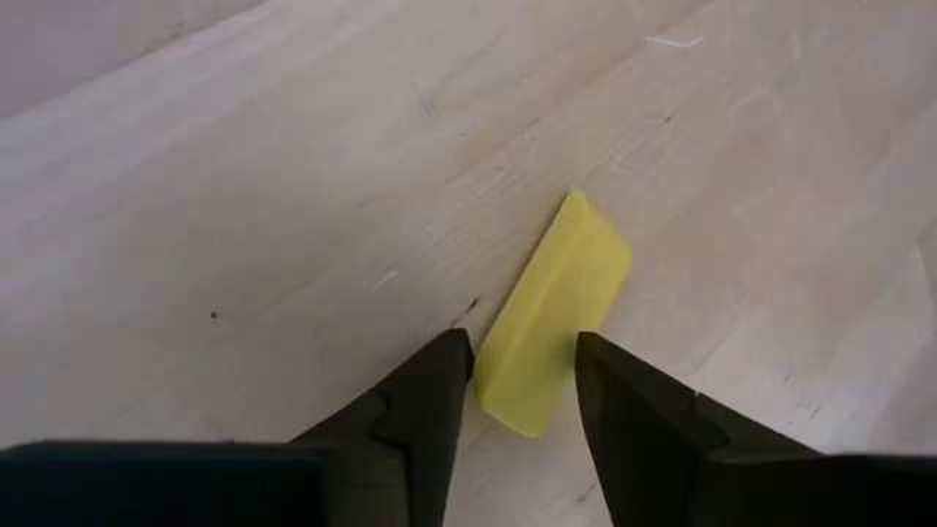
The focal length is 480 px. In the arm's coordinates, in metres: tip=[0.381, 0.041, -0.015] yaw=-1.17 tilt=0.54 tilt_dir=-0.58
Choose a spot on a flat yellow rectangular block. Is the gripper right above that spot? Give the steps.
Flat yellow rectangular block: at (557, 314)
Going straight down, the gripper lands at: (516, 350)
Offset right in the image ≈ 0.003 m
Offset up in the image ≈ 0.010 m
Image right, in the arm's axes = (cos(yaw), sin(yaw)) = (cos(-1.17), sin(-1.17)) = (0.390, -0.921)
Image up, in the arm's axes = (-sin(yaw), cos(yaw)) = (0.921, 0.390)
Move = offset right × image right + offset up × image up = 0.003 × (0.390, -0.921) + 0.010 × (0.921, 0.390) = (0.010, 0.001) m
New position = tip + move = (0.381, 0.041) + (0.010, 0.001) = (0.391, 0.042) m
Length of the move = √(0.010² + 0.001²) = 0.010 m
Lined up (within 0.02 m)? 0.010 < 0.02, so yes
